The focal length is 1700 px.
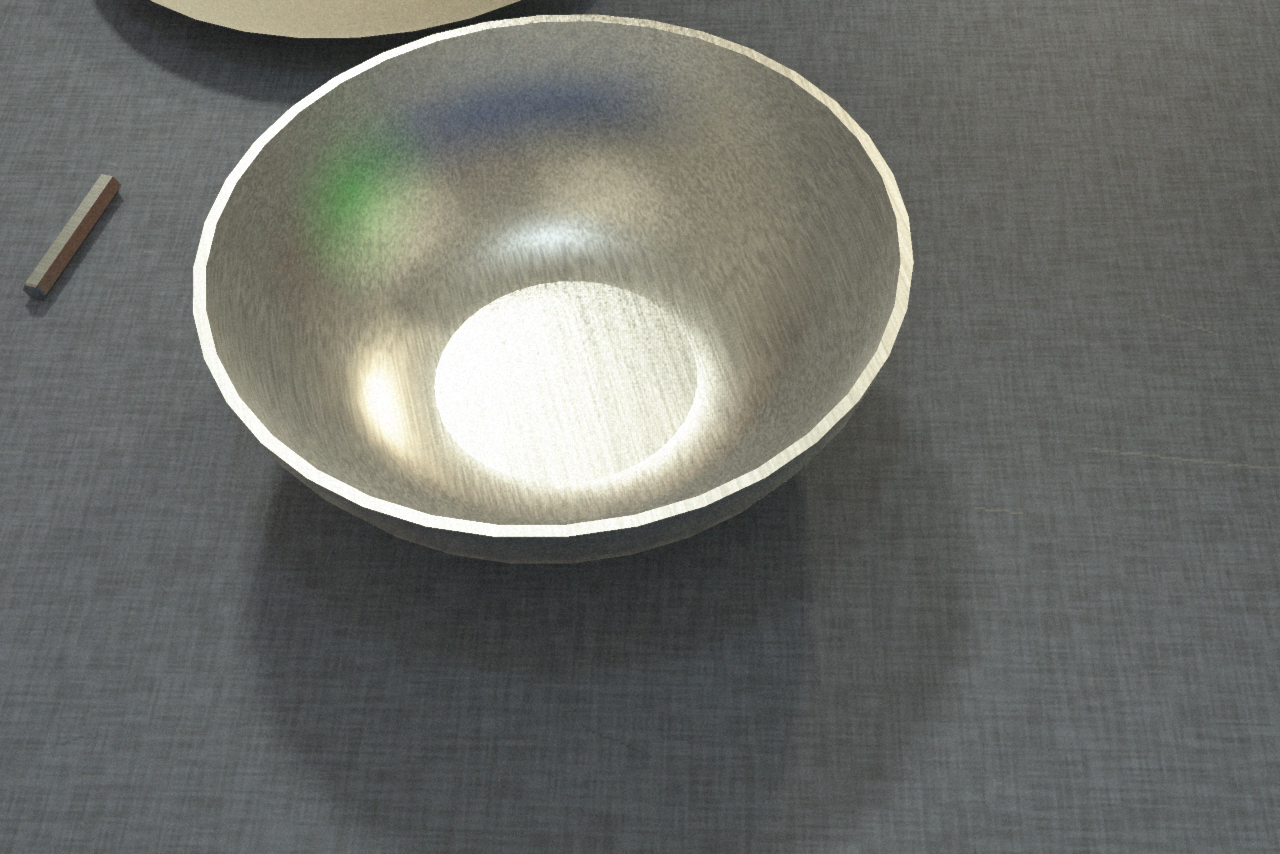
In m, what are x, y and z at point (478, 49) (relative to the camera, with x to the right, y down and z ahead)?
(-0.044, -0.102, 0.462)

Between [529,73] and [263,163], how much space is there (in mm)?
80

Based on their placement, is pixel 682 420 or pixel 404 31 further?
pixel 404 31

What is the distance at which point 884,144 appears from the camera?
1.662ft

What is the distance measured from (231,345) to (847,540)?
15.7 cm

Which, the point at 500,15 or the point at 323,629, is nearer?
the point at 323,629

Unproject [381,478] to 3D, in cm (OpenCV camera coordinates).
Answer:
(-6.3, 1.3, 41.7)

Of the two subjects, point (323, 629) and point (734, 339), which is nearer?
point (323, 629)

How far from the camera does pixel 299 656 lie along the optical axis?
1.324ft

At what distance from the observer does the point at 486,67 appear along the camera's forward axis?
0.466 m

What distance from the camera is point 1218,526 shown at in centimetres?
41.8

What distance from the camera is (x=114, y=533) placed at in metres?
0.427

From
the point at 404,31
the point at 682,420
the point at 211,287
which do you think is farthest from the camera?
the point at 404,31

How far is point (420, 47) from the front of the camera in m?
0.456

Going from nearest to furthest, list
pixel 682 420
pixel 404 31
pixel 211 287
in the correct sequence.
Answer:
pixel 211 287 → pixel 682 420 → pixel 404 31

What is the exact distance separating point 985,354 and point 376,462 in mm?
163

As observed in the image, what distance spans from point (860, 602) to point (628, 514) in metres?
0.060

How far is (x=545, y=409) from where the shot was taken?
44.3 cm

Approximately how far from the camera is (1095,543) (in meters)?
0.416

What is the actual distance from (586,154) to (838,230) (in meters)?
0.080

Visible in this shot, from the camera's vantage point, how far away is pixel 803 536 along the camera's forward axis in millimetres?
420

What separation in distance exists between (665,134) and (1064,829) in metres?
0.213

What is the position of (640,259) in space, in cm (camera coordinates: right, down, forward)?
(0.0, -4.6, 47.2)
